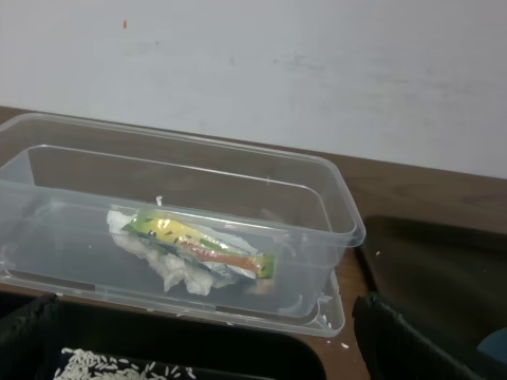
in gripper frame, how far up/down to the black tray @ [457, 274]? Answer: down 17.4 cm
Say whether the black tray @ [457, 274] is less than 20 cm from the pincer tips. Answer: nope
